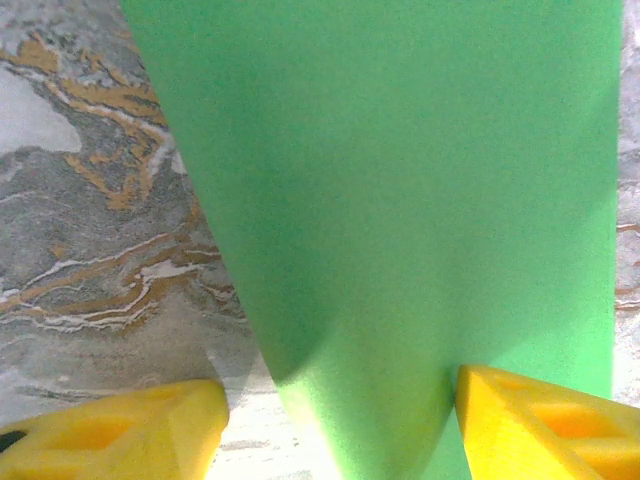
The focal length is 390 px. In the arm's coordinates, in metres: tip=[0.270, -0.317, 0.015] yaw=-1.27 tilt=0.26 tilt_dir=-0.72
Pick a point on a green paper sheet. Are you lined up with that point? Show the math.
Green paper sheet: at (401, 162)
Spot straight below the gripper: (330, 388)
Offset right in the image ≈ 0.014 m
Offset up in the image ≈ 0.053 m
Image right, in the arm's axes = (cos(yaw), sin(yaw)) = (cos(-1.27), sin(-1.27)) = (0.296, -0.955)
Image up, in the arm's axes = (-sin(yaw), cos(yaw)) = (0.955, 0.296)
Move = offset right · image right + offset up · image up = 0.014 · (0.296, -0.955) + 0.053 · (0.955, 0.296) = (0.055, 0.002) m
Target = tip + move = (0.270, -0.317) + (0.055, 0.002) = (0.325, -0.315) m
Length of the move = √(0.055² + 0.002²) = 0.055 m
Lined up (within 0.02 m)? 0.055 ≥ 0.02, so no
